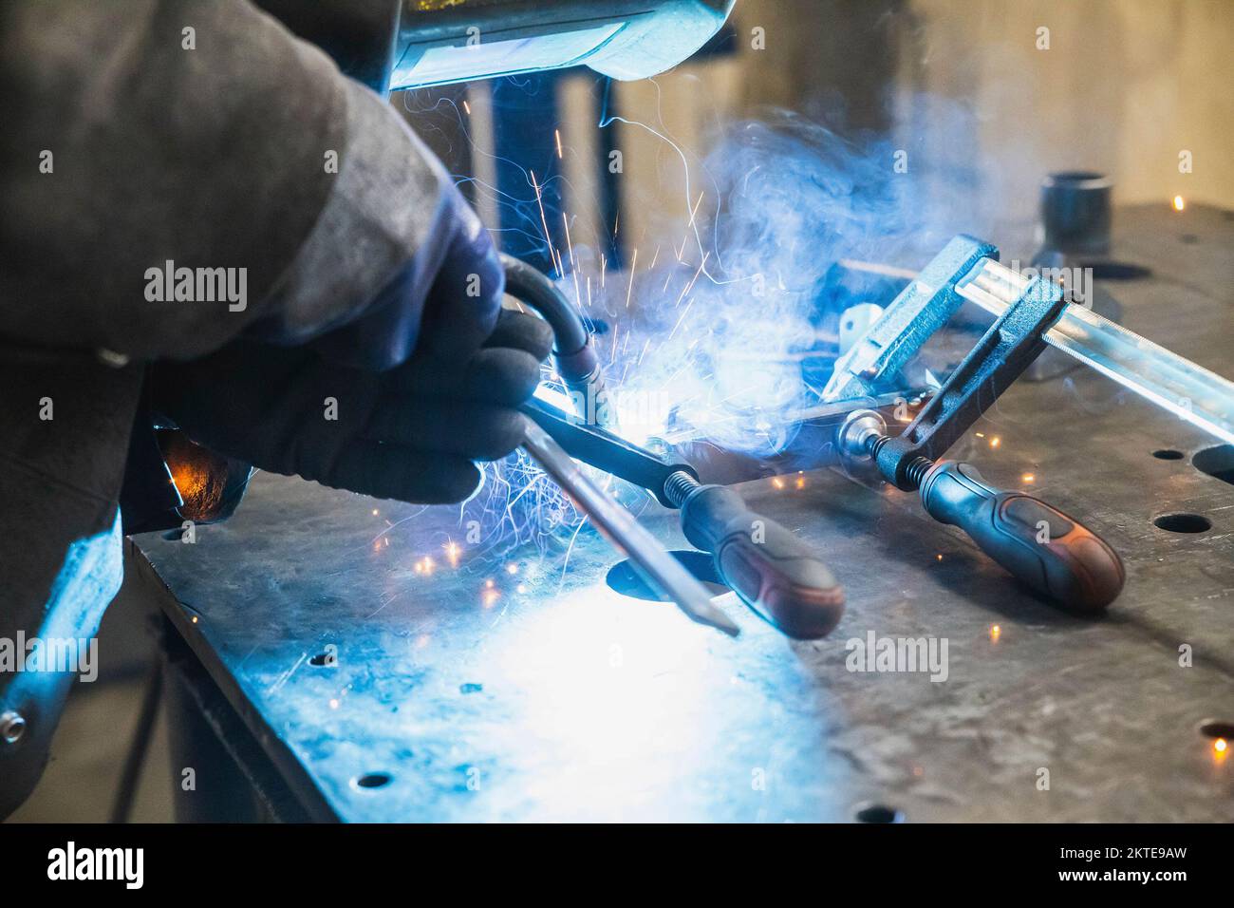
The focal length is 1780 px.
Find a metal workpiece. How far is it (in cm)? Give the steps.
Position in the image: (627, 533)
Opposite edges: (526, 431), (736, 633)
Apparent size = √((736 - 526)² + (633 - 431)²) = 291 px
Actual size ≈ 13.6 cm
Distance = focal length × actual size / apparent size = 1780 × 13.6 / 291 = 83.2 cm
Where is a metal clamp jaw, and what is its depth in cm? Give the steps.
Position in the image: (976, 369)
Opposite edges: (895, 483), (1040, 278)
Apparent size = √((1040 - 895)² + (483 - 278)²) = 251 px
Actual size ≈ 14.5 cm
Distance = focal length × actual size / apparent size = 1780 × 14.5 / 251 = 102.8 cm
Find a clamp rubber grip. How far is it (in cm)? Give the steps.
Position in the image: (1027, 538)
Opposite edges: (925, 476), (1118, 592)
Apparent size = √((1118 - 925)² + (592 - 476)²) = 225 px
Actual size ≈ 11.4 cm
Distance = focal length × actual size / apparent size = 1780 × 11.4 / 225 = 90.2 cm
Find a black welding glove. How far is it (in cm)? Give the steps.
Position in the image: (361, 410)
Opposite edges: (157, 410), (516, 410)
Apparent size = 516 - 157 = 359 px
Actual size ≈ 18.2 cm
Distance = focal length × actual size / apparent size = 1780 × 18.2 / 359 = 90.2 cm
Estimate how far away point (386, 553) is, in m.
1.01
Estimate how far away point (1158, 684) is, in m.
0.84
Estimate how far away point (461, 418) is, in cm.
87.2
